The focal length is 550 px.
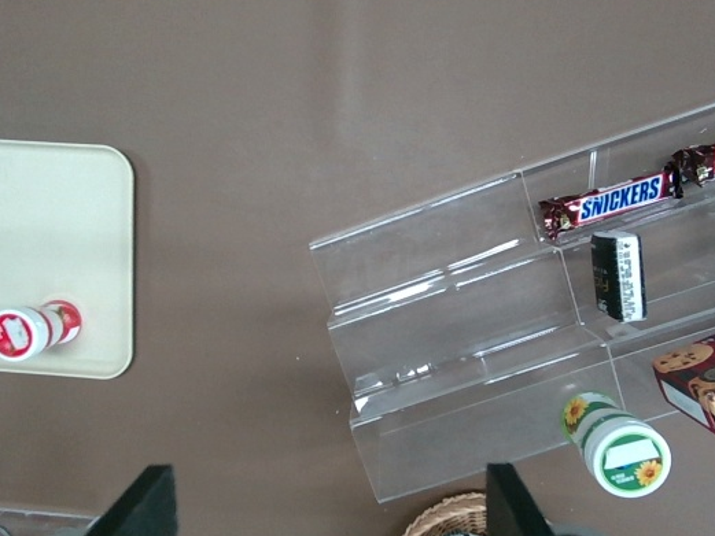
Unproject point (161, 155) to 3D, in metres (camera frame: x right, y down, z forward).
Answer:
(-0.208, -0.119, 0.587)

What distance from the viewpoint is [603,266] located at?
46.7cm

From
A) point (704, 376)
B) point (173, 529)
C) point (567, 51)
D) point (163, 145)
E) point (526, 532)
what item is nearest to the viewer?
point (526, 532)

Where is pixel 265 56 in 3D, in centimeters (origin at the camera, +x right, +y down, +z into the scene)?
(-9.3, -21.5, 56.4)

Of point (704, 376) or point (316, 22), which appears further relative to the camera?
point (316, 22)

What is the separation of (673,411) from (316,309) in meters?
0.36

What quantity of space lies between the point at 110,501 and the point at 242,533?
171mm

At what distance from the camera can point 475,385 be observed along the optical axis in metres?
0.55

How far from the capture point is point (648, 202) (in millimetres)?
496

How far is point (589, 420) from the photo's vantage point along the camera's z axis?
14.70 inches

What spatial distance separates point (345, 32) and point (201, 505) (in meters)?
0.54

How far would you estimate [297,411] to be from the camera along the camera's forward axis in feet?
2.00

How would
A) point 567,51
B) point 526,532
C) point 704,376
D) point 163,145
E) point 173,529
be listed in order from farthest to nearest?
point 163,145, point 567,51, point 704,376, point 173,529, point 526,532

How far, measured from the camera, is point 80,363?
62.0cm

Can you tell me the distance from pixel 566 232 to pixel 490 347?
0.14 metres

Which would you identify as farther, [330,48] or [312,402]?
[312,402]

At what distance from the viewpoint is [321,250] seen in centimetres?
58.3

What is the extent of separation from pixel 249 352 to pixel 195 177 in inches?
7.81

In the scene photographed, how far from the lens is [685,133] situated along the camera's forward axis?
1.792 feet

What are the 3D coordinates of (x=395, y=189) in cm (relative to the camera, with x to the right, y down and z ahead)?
(4.0, -8.1, 56.9)

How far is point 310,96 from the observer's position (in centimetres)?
56.6

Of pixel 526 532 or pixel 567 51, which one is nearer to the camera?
pixel 526 532

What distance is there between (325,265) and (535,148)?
248 millimetres
